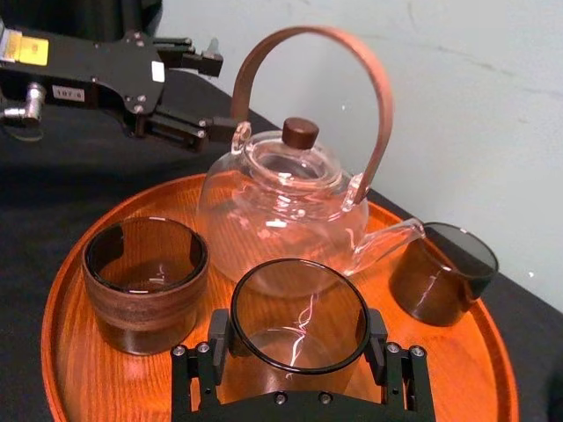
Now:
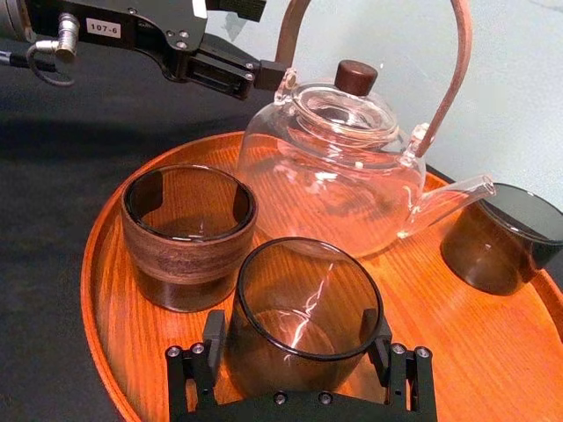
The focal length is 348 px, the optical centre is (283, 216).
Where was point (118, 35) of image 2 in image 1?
[82, 99]
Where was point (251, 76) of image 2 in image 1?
[203, 133]
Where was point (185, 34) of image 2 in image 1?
[142, 98]
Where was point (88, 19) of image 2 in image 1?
[54, 86]
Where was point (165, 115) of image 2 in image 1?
[137, 156]
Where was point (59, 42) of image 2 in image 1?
[25, 110]
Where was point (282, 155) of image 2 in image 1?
[236, 203]
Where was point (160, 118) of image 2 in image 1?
[132, 159]
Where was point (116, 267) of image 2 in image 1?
[79, 309]
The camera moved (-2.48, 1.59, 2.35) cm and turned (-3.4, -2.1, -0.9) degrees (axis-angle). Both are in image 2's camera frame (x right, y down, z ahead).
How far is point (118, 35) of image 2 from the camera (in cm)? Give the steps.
Match in image 1: (82, 99)
Lens distortion: small
With the camera's turn undone = (82, 99) rotated by (3.4, 2.1, 0.9) degrees = (96, 75)
Parallax in y = 75 - 35 = 40 px
Pixels from centre = 75 - 216 = -141 px
Depth = (focal length * move down - pixels from centre * move ahead) / parallax = (348 * 1.59 - (-141) * 2.35) / 40 = (553.32 - (-331.35)) / 40 = 884.67 / 40 = 22.1 cm
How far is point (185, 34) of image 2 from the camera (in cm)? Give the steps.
Match in image 1: (142, 98)
Lens distortion: small
With the camera's turn undone = (142, 98) rotated by (3.4, 2.1, 0.9) degrees = (156, 74)
Parallax in y = 74 - 34 = 40 px
Pixels from centre = 74 - 216 = -142 px
Depth = (focal length * move down - pixels from centre * move ahead) / parallax = (348 * 1.59 - (-142) * 2.35) / 40 = (553.32 - (-333.7)) / 40 = 887.02 / 40 = 22.2 cm
